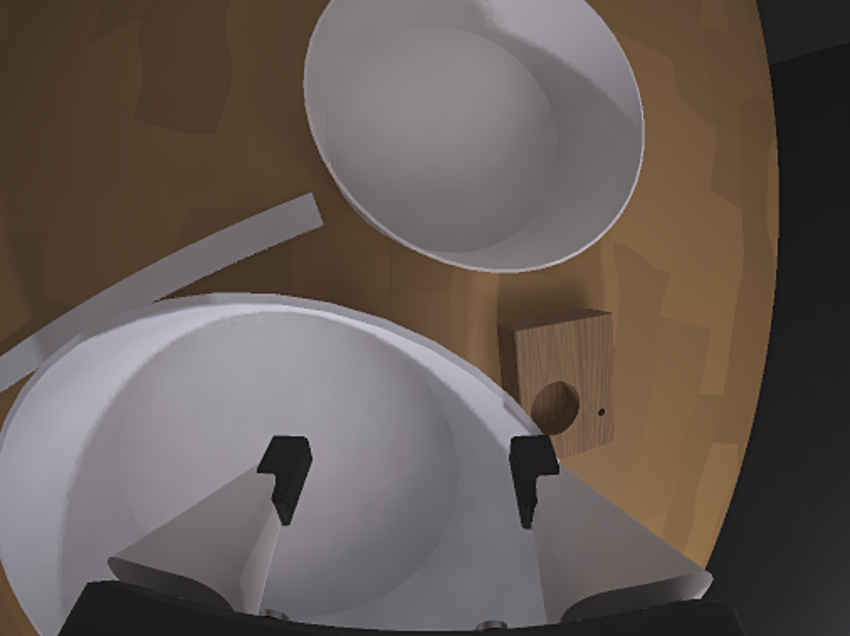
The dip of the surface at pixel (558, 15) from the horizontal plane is 83 degrees.
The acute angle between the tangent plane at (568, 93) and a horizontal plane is 82 degrees.
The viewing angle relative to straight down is 16 degrees.
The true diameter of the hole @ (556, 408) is 29 millimetres.
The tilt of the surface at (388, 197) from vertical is 90 degrees.
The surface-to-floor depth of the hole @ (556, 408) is 14 millimetres.
